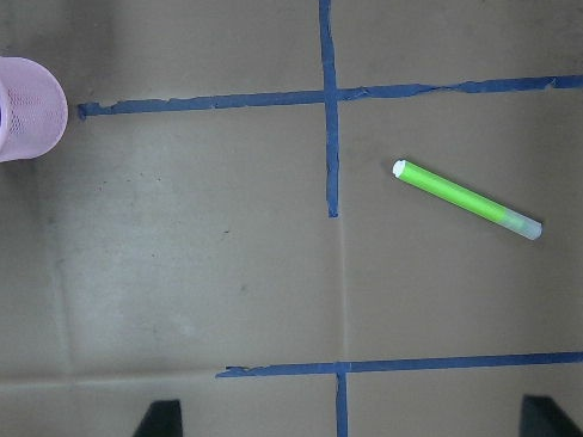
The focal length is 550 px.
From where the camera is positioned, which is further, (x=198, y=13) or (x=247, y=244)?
(x=247, y=244)

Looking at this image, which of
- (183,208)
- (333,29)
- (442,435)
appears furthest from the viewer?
(442,435)

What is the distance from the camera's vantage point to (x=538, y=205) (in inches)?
18.00

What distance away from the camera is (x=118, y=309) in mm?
495

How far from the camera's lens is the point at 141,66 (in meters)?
0.45

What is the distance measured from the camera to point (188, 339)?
49.8 cm

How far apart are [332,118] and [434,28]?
10.7 centimetres

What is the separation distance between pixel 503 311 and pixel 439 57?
8.83 inches

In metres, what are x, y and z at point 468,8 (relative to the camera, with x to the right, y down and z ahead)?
(0.140, -0.165, 0.427)

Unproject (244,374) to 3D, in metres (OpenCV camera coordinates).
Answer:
(-0.042, 0.140, 0.503)

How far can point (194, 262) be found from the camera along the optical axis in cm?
48.2

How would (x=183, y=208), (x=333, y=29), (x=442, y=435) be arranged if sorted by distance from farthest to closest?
1. (x=442, y=435)
2. (x=183, y=208)
3. (x=333, y=29)

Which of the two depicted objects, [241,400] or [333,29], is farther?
[241,400]

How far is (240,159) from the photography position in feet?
1.51

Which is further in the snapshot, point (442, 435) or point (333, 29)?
point (442, 435)

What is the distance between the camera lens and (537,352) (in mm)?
485

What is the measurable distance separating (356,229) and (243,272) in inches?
4.14

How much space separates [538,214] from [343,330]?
0.636 feet

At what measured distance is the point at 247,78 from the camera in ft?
1.47

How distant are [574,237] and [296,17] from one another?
0.29 m

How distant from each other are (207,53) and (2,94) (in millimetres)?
154

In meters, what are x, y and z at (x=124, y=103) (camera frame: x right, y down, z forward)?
(-0.137, -0.095, 0.456)

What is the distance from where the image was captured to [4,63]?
0.39 m
